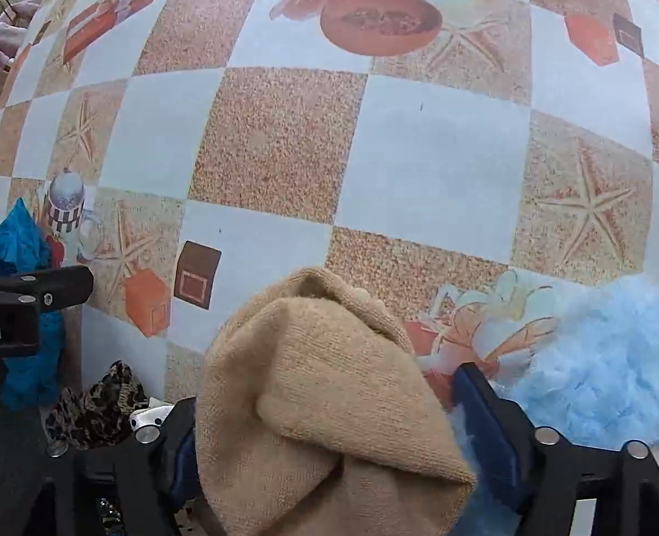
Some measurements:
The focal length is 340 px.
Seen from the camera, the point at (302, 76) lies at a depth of 12 centimeters.
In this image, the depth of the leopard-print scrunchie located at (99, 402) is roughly 11 centimeters.
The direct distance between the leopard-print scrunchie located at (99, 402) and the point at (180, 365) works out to 4 centimeters.
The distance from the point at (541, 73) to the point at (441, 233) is 8 centimeters.
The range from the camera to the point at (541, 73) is 10 centimeters.
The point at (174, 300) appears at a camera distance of 14 centimeters.
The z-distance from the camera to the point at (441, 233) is 12 centimeters.
